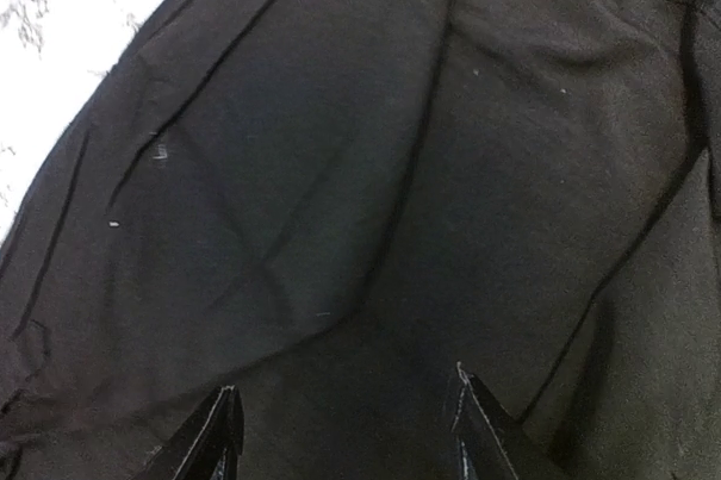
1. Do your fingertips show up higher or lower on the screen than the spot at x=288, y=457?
higher
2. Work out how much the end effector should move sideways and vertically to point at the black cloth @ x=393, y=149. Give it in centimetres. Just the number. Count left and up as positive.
(-2.2, +3.9)
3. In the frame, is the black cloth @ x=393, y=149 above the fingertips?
yes
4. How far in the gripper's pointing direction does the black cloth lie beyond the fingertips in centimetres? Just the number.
7.9
